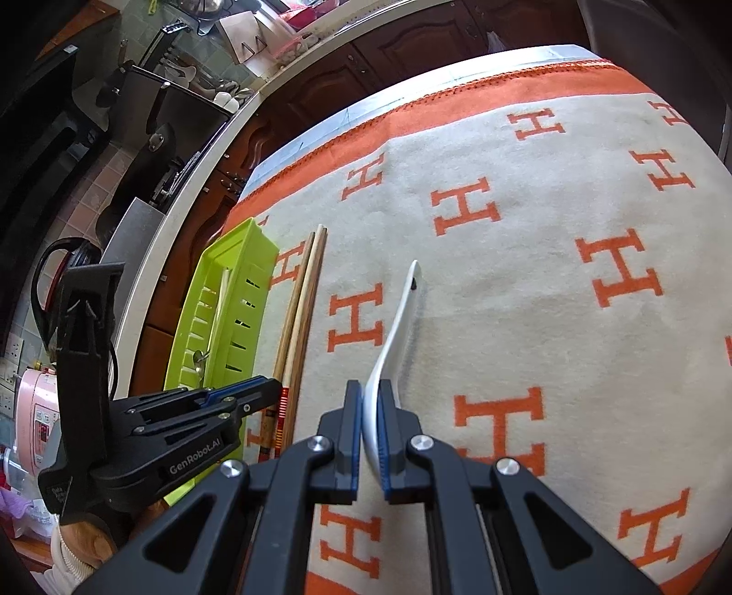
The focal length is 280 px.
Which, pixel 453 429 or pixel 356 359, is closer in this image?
pixel 453 429

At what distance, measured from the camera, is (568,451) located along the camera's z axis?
93mm

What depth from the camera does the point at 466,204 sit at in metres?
0.17

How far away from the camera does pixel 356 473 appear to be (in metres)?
0.07

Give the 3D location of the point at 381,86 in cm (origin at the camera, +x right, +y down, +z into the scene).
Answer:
(4.3, -71.7, 65.8)

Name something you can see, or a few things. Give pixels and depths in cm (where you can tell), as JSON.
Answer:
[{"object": "chopsticks", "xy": [302, 311], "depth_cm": 21.6}, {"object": "white ceramic spoon", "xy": [397, 320]}, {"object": "pink appliance", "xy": [36, 421]}]

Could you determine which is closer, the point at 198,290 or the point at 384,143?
the point at 384,143

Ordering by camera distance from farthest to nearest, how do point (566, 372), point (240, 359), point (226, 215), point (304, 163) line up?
point (226, 215), point (304, 163), point (240, 359), point (566, 372)

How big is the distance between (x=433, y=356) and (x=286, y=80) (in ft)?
3.13

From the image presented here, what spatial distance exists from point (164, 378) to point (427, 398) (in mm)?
478

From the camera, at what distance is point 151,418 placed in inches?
5.28

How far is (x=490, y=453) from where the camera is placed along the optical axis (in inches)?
4.47

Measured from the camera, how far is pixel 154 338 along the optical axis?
0.39 meters

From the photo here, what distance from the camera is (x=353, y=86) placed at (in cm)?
66.3

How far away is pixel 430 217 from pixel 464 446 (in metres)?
0.15

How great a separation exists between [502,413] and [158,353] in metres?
0.52

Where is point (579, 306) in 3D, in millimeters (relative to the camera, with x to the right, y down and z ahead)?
(109, -4, 113)

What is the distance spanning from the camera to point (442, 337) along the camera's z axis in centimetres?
15.2
